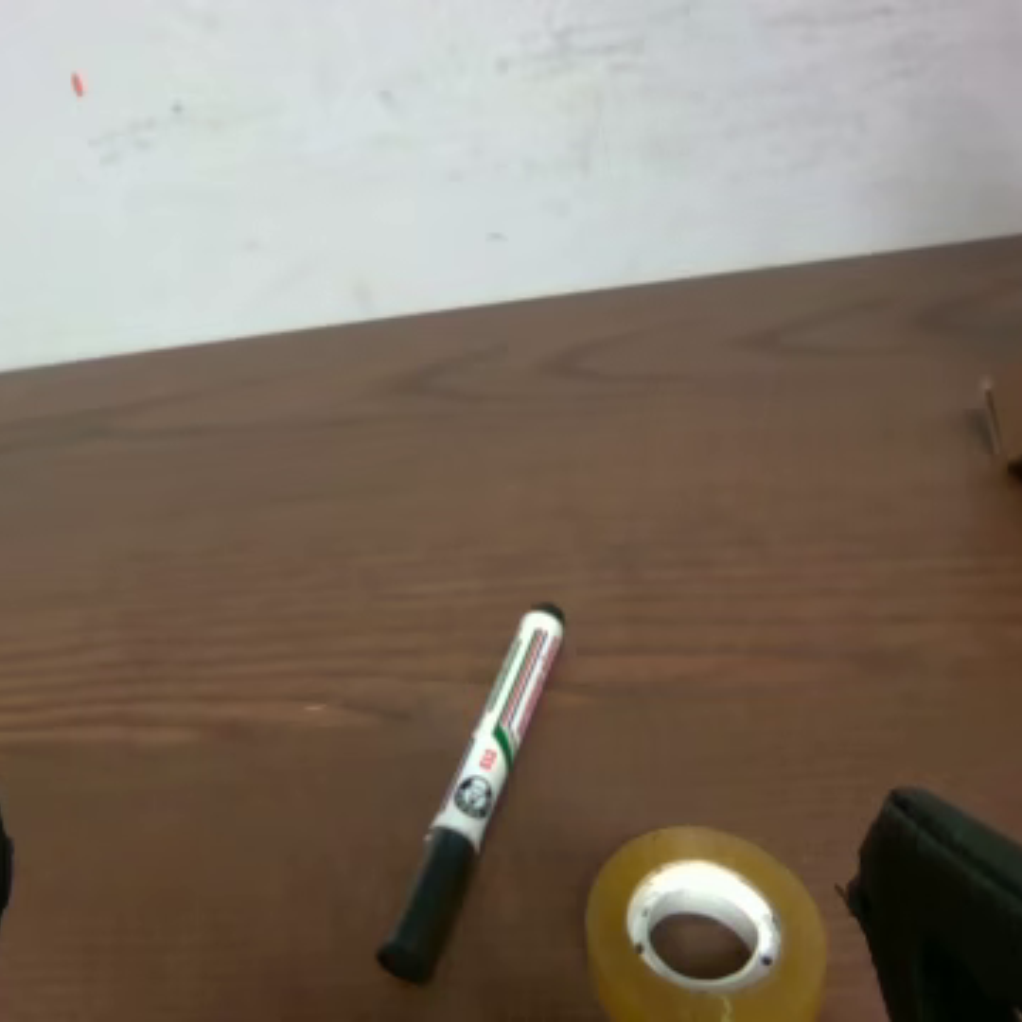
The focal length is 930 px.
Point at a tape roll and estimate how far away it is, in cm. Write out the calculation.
Position in the image: (685, 870)
Edges: (586, 924), (821, 924)
Apparent size = 821 − 586 = 235 px
Actual size ≈ 5.5 cm
Distance = focal length × actual size / apparent size = 930 × 5.5 / 235 = 21.8 cm
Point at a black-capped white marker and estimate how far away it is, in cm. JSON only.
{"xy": [458, 827], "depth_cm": 26.0}
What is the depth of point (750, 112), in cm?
53.1
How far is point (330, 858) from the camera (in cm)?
27.4
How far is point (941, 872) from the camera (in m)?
0.080
